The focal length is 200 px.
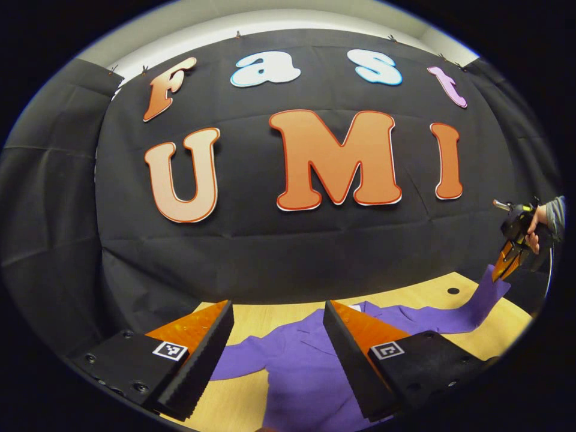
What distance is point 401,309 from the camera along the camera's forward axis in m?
0.498

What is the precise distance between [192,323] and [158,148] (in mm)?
710

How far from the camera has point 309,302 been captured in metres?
0.681

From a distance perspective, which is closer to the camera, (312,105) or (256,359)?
(256,359)

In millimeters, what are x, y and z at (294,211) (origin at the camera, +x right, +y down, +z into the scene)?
(20, -15, 559)

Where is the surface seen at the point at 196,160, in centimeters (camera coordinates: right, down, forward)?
(-28.7, -20.3, 53.6)

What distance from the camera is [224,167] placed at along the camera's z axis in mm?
540

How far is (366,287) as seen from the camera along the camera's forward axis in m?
0.652

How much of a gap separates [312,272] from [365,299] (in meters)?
0.264

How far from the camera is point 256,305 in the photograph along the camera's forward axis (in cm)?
69.7

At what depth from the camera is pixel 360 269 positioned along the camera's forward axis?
62.4 cm

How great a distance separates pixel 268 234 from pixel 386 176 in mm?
415

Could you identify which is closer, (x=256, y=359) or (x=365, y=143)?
(x=256, y=359)

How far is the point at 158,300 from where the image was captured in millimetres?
665

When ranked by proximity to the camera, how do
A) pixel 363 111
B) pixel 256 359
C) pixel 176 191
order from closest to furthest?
1. pixel 256 359
2. pixel 363 111
3. pixel 176 191

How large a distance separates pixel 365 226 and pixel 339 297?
1.111ft

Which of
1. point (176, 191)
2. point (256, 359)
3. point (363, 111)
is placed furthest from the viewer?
point (176, 191)

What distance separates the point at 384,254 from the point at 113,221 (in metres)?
1.095

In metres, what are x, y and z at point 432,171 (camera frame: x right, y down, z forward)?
(0.490, -0.174, 0.497)

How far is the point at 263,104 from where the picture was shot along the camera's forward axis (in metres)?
0.497

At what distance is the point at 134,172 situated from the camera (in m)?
0.562

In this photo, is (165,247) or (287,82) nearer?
(287,82)

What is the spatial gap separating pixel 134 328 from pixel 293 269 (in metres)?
0.887
